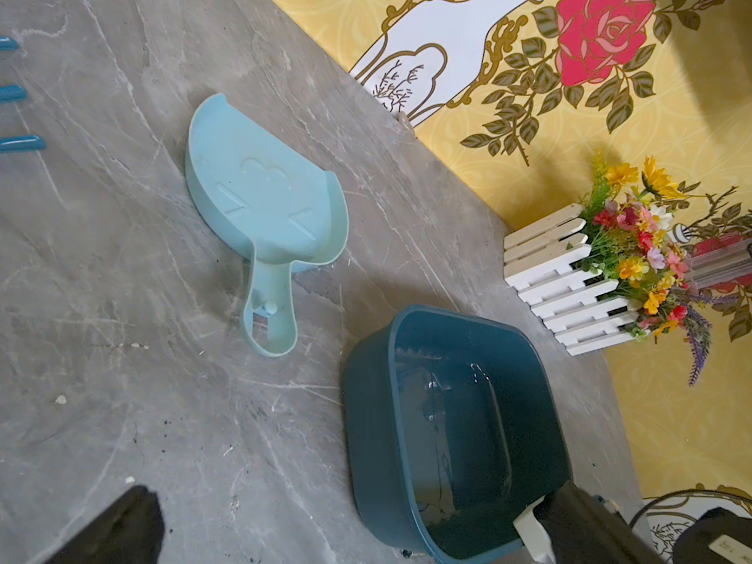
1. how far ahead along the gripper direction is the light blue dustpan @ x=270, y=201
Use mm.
About 269 millimetres
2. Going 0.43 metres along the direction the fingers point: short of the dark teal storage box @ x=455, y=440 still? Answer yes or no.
No
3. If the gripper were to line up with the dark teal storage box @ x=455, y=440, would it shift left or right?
Right
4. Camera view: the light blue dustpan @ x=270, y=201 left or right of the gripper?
Left
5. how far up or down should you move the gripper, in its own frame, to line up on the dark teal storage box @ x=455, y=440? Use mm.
224 millimetres down
